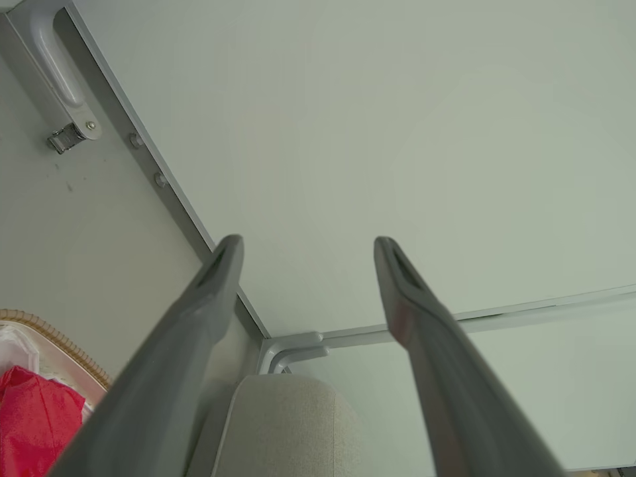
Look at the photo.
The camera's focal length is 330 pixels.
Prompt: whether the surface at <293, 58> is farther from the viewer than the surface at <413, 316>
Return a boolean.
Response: true

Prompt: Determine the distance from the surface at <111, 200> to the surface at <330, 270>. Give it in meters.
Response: 0.511 m

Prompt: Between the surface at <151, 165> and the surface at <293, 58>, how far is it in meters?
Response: 0.431 m

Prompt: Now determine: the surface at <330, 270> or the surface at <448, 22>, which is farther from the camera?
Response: the surface at <330, 270>

